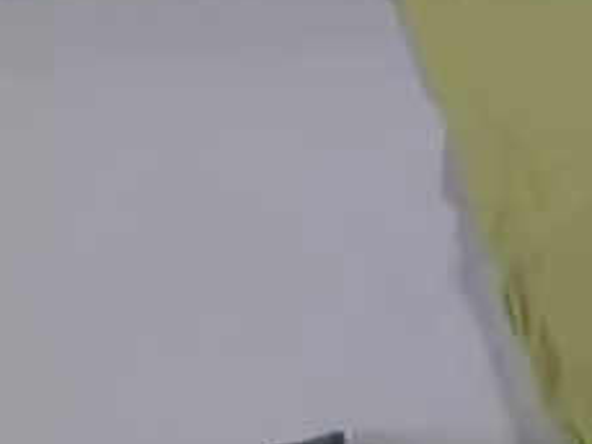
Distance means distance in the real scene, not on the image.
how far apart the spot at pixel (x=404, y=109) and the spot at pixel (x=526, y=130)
6.3cm

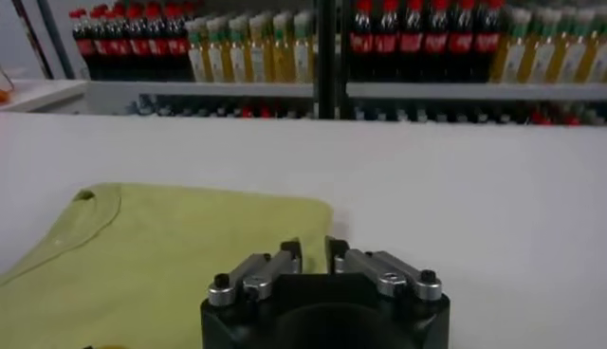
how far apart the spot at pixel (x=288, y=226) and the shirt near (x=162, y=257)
11.8cm

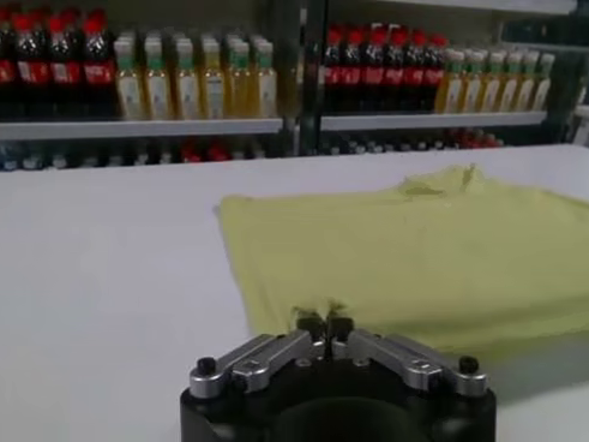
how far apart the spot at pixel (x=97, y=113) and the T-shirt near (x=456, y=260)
97.3cm

